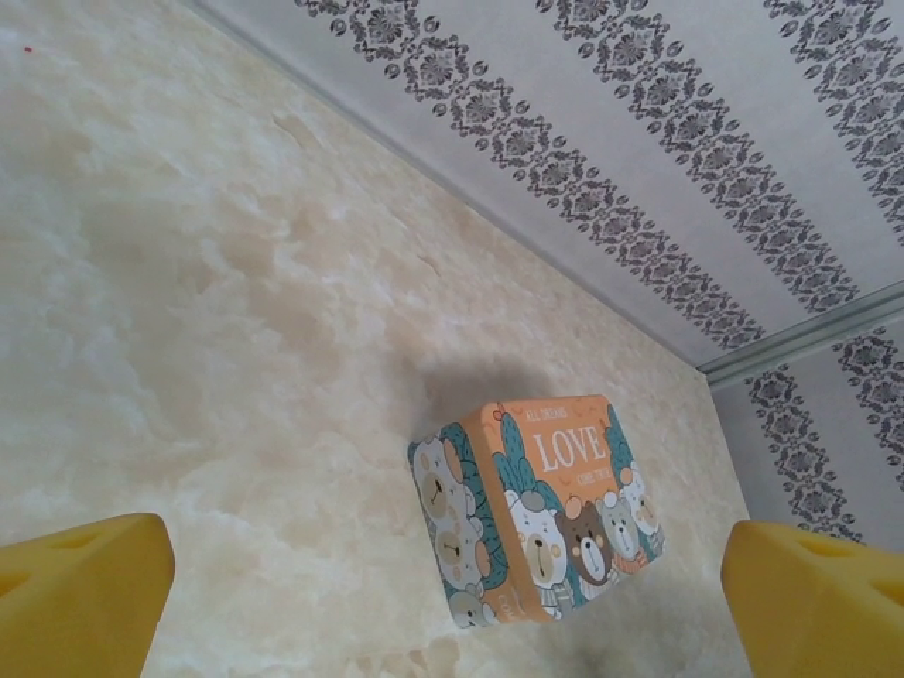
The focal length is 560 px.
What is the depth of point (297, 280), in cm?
38.0
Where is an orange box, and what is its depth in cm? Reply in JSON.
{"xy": [531, 488], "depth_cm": 33.9}
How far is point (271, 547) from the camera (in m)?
0.29
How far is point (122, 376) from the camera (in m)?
0.27
